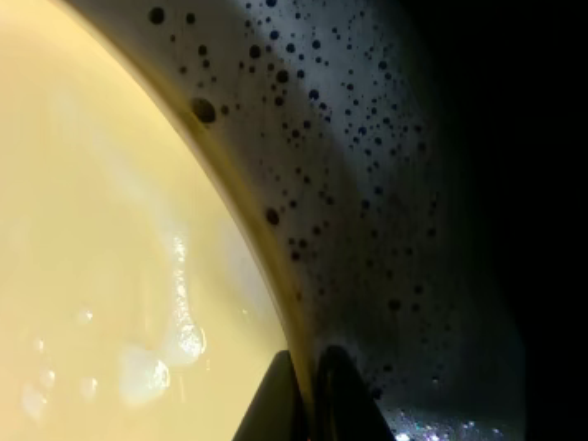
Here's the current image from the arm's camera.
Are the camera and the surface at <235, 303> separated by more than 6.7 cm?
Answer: yes
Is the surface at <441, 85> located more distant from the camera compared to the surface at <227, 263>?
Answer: no
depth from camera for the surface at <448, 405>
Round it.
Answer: roughly 10 cm
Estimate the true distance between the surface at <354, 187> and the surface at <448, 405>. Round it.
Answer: roughly 4 cm
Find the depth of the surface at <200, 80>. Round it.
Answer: roughly 9 cm
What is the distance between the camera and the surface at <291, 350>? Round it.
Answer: roughly 10 cm
